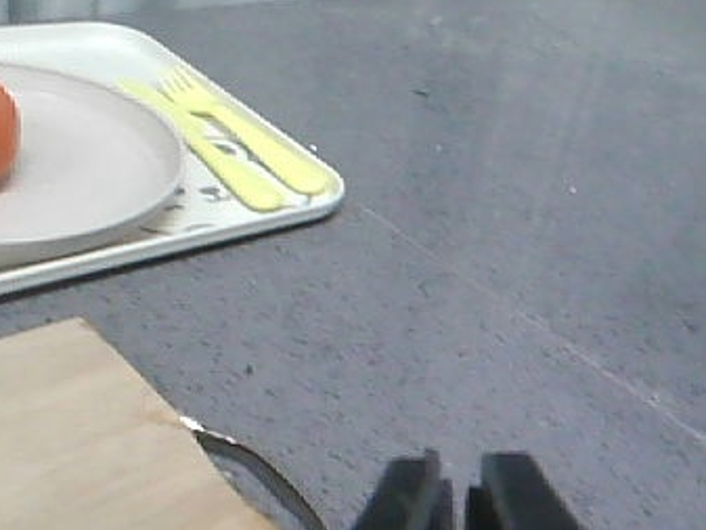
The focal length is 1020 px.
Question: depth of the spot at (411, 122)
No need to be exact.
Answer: 0.74 meters

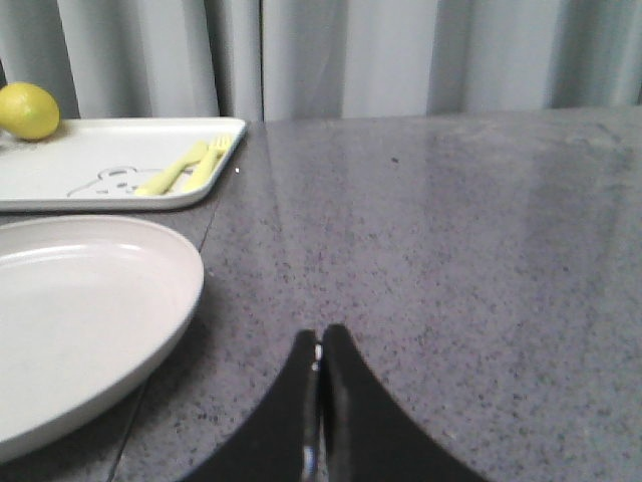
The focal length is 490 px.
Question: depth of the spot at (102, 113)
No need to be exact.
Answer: 0.68 meters

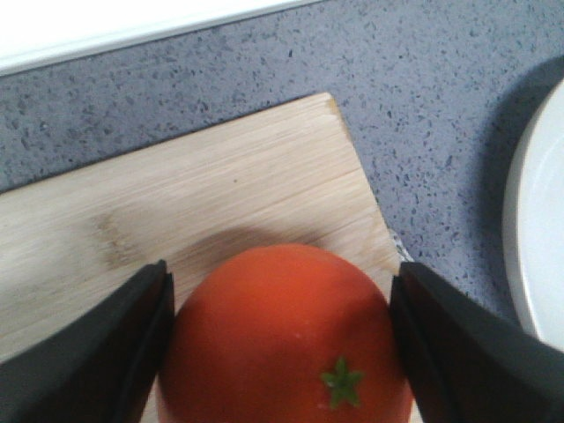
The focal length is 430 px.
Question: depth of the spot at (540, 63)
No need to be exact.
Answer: 0.23 meters

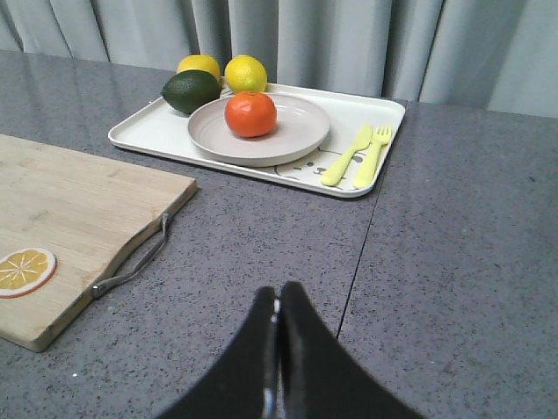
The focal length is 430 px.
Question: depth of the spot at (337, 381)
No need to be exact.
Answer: 0.07 meters

